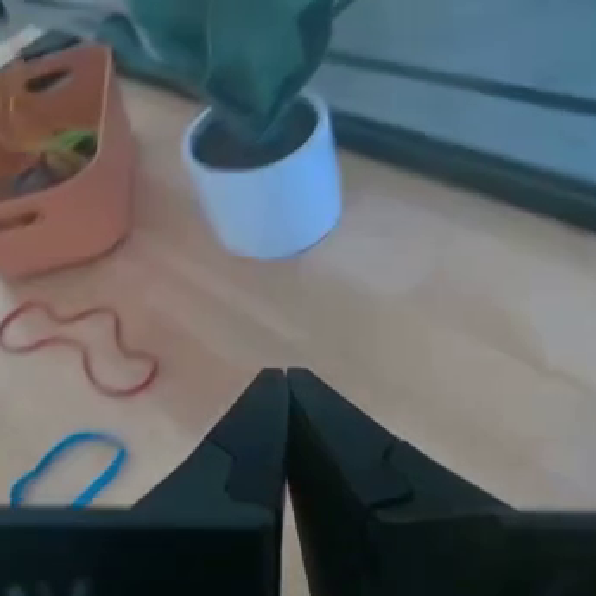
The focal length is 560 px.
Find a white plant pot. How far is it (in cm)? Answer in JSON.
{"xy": [272, 204], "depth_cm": 34.9}
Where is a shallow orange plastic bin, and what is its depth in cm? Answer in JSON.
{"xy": [37, 232], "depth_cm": 39.6}
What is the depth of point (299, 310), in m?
0.353
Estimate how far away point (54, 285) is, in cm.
43.0
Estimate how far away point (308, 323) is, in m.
0.345
